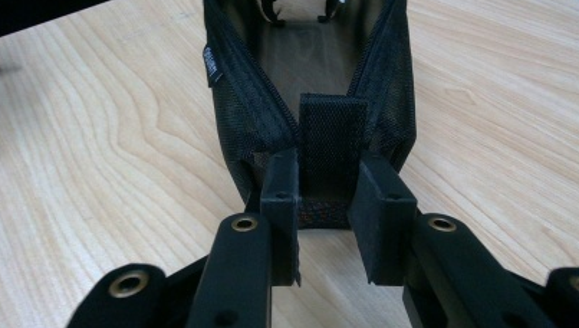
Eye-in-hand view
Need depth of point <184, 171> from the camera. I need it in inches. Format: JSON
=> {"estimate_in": 7.0}
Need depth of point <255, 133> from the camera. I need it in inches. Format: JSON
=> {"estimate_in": 3.8}
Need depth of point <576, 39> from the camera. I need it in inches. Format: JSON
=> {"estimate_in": 9.4}
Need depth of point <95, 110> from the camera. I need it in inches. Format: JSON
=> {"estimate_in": 8.3}
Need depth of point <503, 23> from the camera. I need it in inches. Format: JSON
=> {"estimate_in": 10.1}
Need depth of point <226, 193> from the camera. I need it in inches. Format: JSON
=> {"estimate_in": 6.6}
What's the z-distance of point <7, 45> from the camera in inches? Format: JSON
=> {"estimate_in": 10.5}
